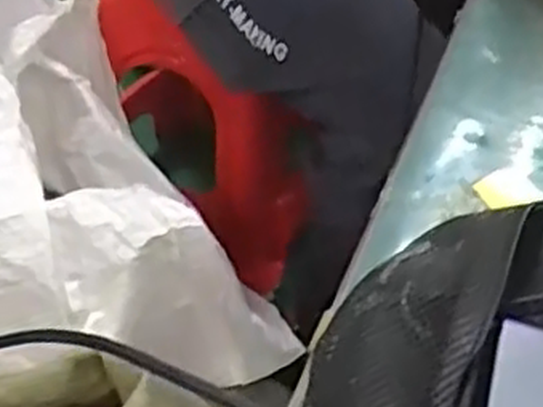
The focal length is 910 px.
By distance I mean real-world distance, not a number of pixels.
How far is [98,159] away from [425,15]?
0.531 metres

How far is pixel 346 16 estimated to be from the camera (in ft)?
3.443

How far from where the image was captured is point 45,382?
834mm

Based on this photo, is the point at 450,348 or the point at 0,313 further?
the point at 0,313

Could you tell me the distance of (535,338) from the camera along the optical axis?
1.358 ft

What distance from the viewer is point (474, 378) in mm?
397

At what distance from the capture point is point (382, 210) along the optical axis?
1.851ft

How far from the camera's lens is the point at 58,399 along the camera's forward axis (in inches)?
32.95

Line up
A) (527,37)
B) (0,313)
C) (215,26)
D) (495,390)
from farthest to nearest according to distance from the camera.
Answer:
(215,26) > (0,313) > (527,37) > (495,390)

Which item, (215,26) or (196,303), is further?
(215,26)

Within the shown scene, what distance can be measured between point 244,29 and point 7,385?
510mm

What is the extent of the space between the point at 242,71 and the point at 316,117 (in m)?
0.113

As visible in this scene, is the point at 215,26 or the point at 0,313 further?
the point at 215,26

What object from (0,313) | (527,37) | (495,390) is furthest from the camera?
(0,313)

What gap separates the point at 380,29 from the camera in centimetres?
105.8

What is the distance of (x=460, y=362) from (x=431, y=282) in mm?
60

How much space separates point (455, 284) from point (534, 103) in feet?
0.864

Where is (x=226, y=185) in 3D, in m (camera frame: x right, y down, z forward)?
(-0.072, -0.030, 1.481)

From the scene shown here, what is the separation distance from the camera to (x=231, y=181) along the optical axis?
1450 mm

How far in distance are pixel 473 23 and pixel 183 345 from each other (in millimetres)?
430

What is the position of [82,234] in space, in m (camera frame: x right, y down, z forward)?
(-0.176, 0.029, 0.859)

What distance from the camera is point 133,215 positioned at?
0.878 meters

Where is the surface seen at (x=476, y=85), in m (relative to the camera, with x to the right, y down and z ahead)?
(0.156, -0.090, 0.683)
